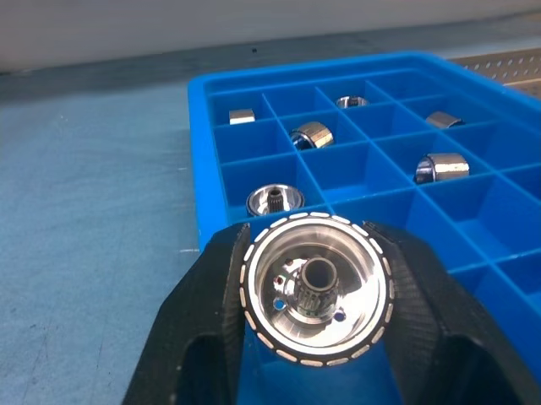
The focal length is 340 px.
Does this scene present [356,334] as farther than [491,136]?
No

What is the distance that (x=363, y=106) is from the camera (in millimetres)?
275

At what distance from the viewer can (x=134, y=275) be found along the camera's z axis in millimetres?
201

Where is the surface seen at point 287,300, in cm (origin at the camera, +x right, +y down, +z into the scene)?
(0.5, 2.5, 8.3)

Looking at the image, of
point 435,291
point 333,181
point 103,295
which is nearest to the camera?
point 435,291

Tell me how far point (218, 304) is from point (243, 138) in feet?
0.677

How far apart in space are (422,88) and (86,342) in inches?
13.01

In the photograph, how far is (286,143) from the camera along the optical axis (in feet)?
0.793

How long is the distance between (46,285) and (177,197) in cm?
10.4

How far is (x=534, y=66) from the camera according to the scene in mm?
398

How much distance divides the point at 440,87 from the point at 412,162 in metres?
0.104

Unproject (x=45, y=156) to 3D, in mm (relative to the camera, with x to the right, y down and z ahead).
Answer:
(-225, -46, 331)

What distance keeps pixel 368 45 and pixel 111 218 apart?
51.1 cm

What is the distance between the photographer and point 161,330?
0.063m

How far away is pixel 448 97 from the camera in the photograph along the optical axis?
11.09 inches

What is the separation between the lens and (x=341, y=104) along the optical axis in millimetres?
308

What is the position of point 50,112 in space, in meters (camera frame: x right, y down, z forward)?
(-0.277, -0.114, 0.417)

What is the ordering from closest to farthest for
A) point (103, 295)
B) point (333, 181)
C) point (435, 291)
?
1. point (435, 291)
2. point (103, 295)
3. point (333, 181)

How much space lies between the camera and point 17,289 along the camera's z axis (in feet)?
0.650

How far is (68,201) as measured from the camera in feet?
0.879

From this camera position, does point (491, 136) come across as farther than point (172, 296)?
Yes

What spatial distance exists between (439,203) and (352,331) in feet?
0.489
